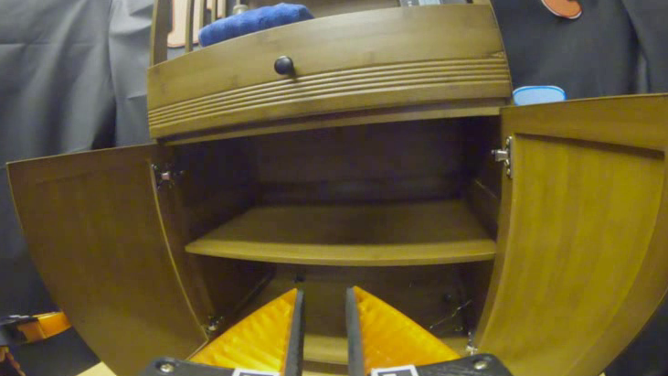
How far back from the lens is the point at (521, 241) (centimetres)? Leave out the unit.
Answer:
29.2
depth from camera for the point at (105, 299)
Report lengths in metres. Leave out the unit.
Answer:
0.279
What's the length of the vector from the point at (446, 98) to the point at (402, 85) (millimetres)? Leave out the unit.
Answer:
55
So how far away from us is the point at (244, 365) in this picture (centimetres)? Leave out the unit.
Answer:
7.9
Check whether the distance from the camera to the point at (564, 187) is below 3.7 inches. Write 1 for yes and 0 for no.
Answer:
0
